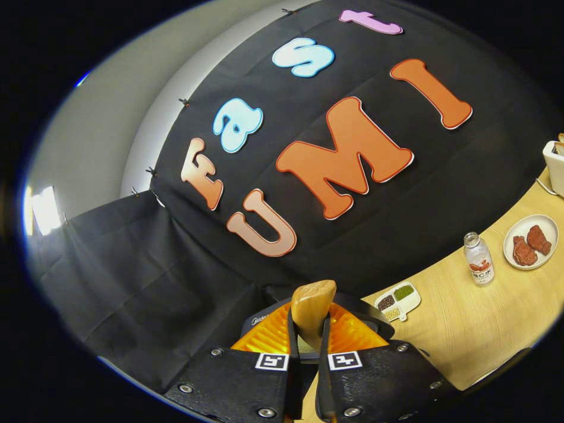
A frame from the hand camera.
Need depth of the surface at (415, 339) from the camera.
roughly 29.1 centimeters
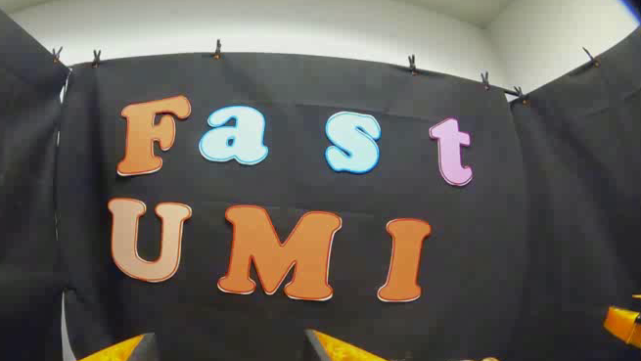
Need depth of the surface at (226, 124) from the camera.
roughly 100.7 centimeters
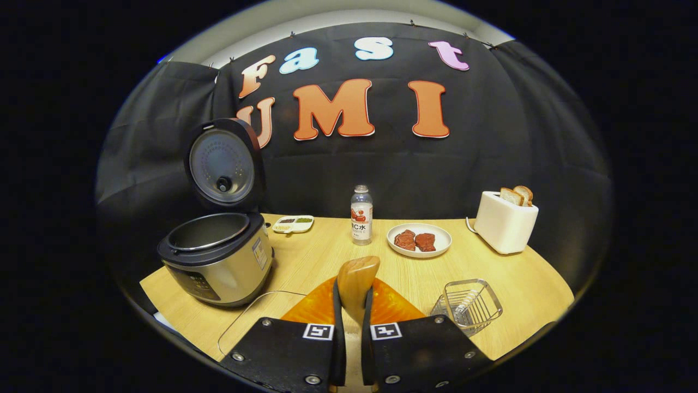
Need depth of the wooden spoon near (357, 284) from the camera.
roughly 10.9 centimeters
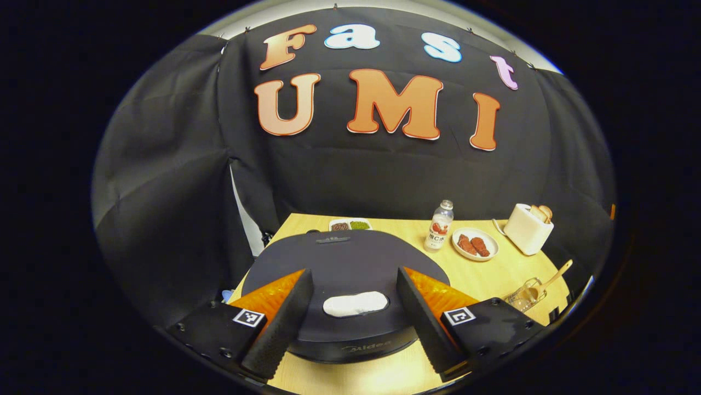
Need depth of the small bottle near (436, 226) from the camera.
roughly 48.1 centimeters
